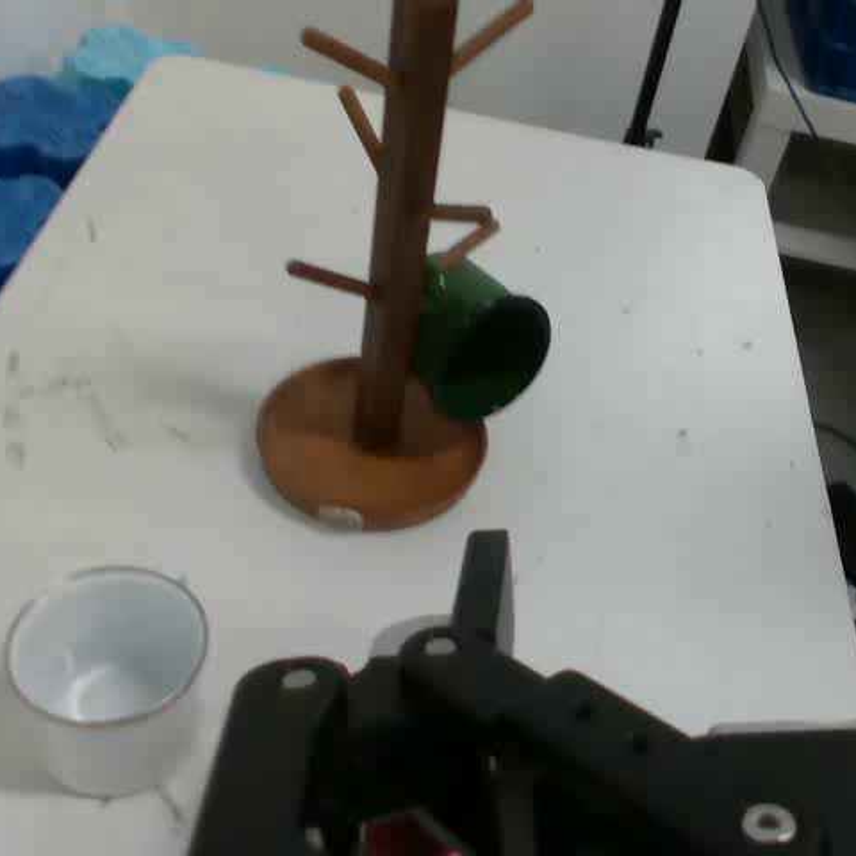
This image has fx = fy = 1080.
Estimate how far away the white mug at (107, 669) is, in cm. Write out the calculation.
Real size ≈ 10.7 cm
Edge pixels: (107, 567), (107, 796)
Size in the image = 796 − 567 = 229 px
Distance from the camera = focal length × real size ÷ size in the image = 1080 × 10.7 ÷ 229 = 50.5 cm
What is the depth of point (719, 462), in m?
0.78
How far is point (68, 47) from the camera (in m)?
1.11
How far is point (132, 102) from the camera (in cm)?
94.5
